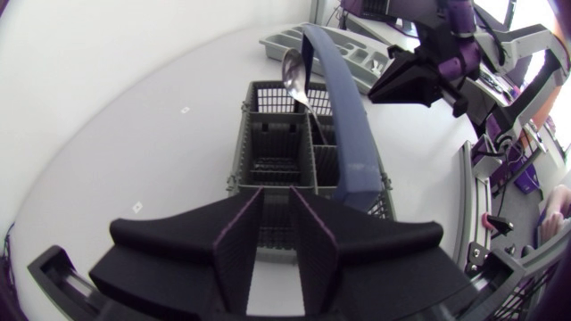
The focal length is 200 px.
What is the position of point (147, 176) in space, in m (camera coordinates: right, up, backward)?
(-0.229, -0.054, -0.303)

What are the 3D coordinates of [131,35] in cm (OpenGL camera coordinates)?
(-41.6, 31.6, -40.2)

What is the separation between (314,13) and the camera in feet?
2.664

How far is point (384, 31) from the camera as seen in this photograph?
936 millimetres

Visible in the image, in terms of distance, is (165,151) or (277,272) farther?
(165,151)

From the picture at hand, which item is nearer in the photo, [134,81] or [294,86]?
[294,86]

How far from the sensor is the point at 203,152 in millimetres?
341

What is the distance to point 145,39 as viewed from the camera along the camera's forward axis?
453 mm

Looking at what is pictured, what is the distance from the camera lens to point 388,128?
394mm

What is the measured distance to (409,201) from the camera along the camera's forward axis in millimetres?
286

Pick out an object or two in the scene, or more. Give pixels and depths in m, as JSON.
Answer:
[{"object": "basket", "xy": [277, 152], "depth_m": 0.300}]

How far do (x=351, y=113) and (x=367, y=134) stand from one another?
0.012 meters

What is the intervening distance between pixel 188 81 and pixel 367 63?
0.507 m

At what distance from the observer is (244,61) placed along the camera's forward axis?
55.4 cm

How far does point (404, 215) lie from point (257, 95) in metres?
0.304

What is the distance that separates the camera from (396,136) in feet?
1.247

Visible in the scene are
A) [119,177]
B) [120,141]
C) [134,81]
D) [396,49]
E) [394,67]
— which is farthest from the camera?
[134,81]

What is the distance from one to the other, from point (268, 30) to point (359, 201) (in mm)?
831
